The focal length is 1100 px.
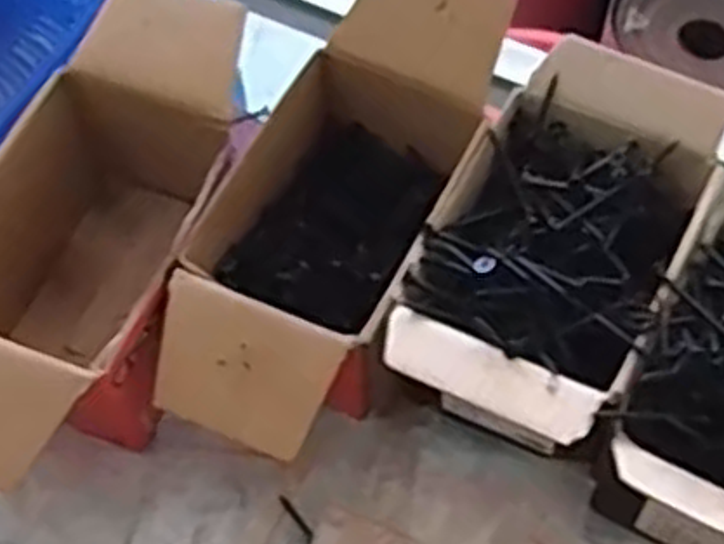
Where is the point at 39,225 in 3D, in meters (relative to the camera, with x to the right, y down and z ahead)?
(-0.144, -0.021, 0.500)

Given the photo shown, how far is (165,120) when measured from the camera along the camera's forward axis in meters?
0.518

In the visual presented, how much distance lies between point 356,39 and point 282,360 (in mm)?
148

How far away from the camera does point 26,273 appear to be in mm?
502

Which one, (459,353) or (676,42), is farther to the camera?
(676,42)

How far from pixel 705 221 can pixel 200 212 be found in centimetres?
20.2

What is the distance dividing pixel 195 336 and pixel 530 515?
0.147 metres

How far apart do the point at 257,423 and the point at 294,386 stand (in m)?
0.020

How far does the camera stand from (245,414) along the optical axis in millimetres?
416

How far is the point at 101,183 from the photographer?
1.731ft

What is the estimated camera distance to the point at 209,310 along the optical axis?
419mm

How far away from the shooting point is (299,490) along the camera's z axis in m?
0.454

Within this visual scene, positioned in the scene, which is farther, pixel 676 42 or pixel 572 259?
pixel 676 42

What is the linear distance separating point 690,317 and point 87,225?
0.939 feet

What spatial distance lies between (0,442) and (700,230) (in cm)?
27.8

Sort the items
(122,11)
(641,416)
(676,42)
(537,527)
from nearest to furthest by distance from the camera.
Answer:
(641,416) → (537,527) → (122,11) → (676,42)

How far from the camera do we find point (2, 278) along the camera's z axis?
48.6 cm

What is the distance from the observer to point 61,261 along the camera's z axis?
0.513 m

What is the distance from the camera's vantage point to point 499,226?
43.6cm

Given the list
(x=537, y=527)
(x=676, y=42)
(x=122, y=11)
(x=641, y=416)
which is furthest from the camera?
(x=676, y=42)

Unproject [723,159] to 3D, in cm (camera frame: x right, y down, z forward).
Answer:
(14.9, -4.7, 44.4)

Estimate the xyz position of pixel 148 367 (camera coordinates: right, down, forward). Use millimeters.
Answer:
(-82, 37, 431)

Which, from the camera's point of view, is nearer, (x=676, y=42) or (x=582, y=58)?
(x=582, y=58)
